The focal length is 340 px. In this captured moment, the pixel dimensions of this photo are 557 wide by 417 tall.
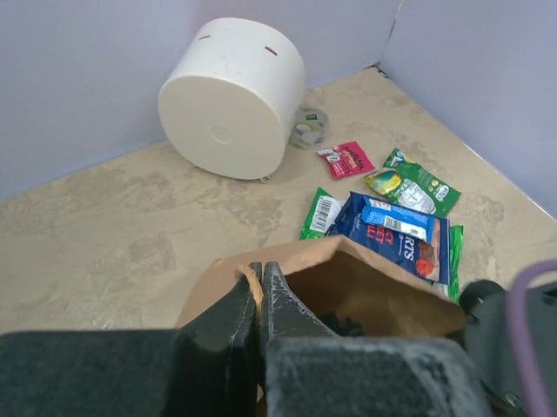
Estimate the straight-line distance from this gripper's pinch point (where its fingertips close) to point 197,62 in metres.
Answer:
0.46

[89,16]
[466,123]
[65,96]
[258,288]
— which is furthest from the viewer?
[466,123]

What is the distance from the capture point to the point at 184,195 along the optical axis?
0.67 m

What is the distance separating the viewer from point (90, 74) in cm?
57.3

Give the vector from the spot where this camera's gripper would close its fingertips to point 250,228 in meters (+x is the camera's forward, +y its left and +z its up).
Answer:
(0.491, 0.053, -0.008)

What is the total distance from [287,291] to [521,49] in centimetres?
81.9

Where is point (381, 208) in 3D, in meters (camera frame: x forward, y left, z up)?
(0.592, -0.173, 0.006)

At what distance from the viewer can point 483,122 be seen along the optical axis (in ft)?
2.63

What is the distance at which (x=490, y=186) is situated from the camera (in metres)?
0.75

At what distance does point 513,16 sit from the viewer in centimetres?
66.0

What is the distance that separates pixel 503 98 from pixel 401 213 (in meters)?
0.40

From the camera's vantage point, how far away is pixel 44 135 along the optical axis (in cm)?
60.8

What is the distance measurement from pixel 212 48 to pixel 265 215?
0.30 meters

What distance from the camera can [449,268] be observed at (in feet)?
1.84

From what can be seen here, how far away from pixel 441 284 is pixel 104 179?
26.49 inches

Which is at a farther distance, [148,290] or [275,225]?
[275,225]

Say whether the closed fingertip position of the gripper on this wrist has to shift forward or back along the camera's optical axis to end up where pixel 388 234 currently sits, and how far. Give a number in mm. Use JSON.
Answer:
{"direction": "forward", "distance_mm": 422}

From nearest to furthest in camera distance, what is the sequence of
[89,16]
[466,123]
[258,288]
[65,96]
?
[258,288]
[89,16]
[65,96]
[466,123]

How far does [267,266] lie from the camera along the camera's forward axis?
136 millimetres

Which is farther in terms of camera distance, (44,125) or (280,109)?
(44,125)

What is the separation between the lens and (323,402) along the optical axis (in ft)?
0.09

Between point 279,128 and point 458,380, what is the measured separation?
0.53m

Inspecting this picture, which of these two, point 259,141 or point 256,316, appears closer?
point 256,316

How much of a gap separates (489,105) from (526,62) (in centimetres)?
11.5

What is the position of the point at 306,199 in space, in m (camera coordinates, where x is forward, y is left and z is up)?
(0.687, -0.048, 0.024)

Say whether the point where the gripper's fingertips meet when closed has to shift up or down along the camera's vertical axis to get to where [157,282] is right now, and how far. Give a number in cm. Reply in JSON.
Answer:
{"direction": "down", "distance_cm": 9.5}

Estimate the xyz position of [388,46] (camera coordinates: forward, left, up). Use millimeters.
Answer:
(947, -298, 466)
